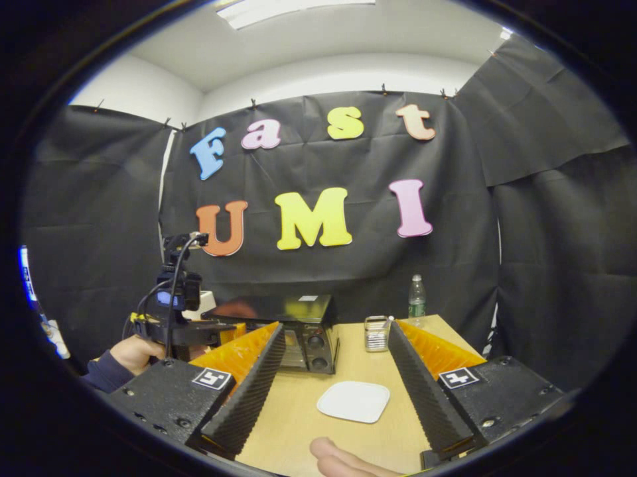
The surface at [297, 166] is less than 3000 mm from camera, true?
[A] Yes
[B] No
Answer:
[A] Yes
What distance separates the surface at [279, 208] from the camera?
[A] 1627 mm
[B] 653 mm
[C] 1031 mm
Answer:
[C] 1031 mm
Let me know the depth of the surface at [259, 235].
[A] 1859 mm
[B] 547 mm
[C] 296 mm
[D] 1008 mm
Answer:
[D] 1008 mm
